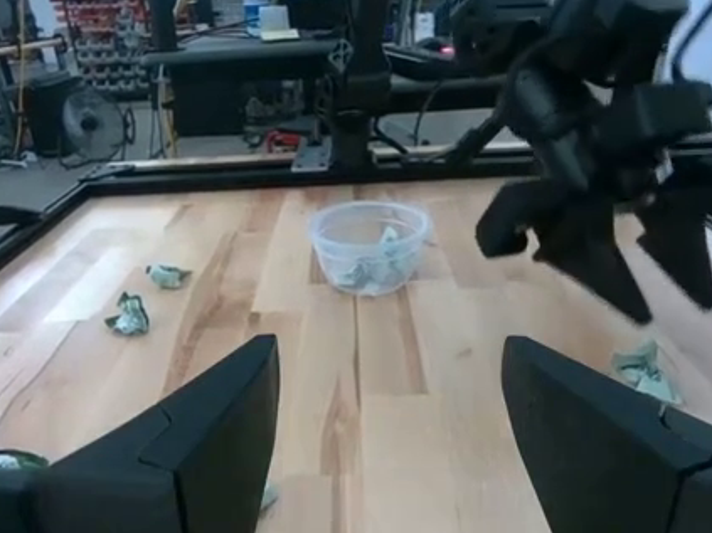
Input: What depth would a depth sensor at the camera report for the surface at x=384, y=211?
Output: 54.6cm
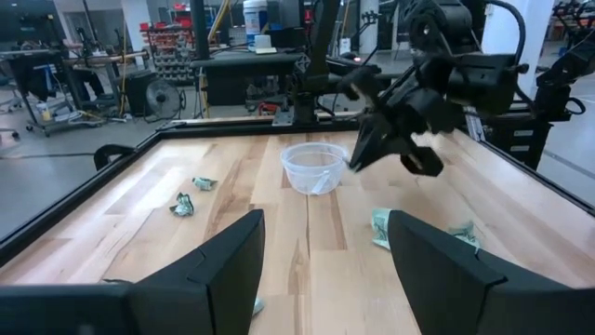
Input: What depth would a depth sensor at the camera report for the surface at x=20, y=160?
Output: 275.7cm
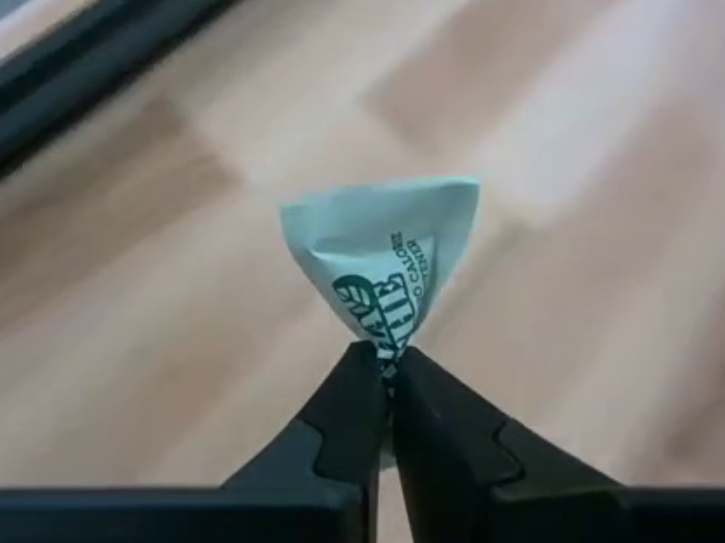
Input: What depth would a depth sensor at the camera report for the surface at x=373, y=345?
Output: 10.6cm
